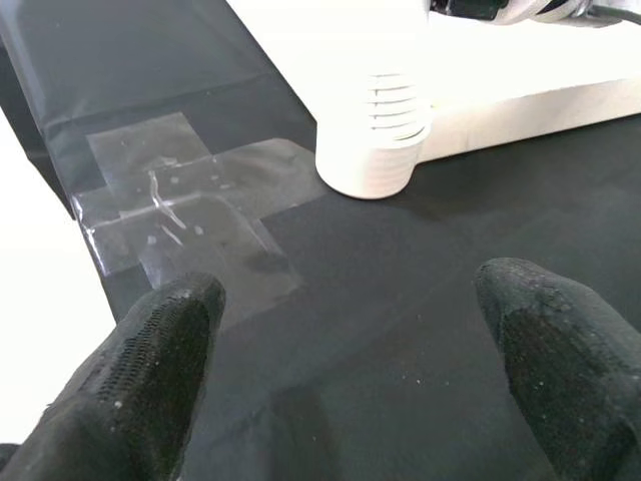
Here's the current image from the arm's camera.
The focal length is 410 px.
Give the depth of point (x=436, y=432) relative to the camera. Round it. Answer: Around 15 centimetres.
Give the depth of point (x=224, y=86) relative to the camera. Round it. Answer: Around 28 centimetres.
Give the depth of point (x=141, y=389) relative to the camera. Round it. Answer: Around 6 centimetres.
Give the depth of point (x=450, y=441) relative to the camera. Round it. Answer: Around 15 centimetres.
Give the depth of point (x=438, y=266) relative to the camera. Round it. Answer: Around 20 centimetres.
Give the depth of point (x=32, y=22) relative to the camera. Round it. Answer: Around 31 centimetres.
